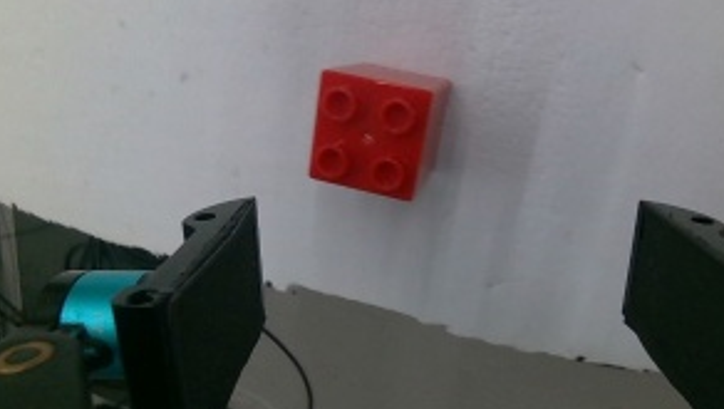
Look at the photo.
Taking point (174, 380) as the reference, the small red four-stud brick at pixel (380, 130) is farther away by 7.4 centimeters.
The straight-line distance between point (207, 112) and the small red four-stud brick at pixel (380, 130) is 8.3 centimeters.
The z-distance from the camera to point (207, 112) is 19.8 centimeters.
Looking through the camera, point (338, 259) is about 20.0 centimeters away.
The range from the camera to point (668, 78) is 15.3 centimeters.
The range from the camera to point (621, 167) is 16.3 centimeters.
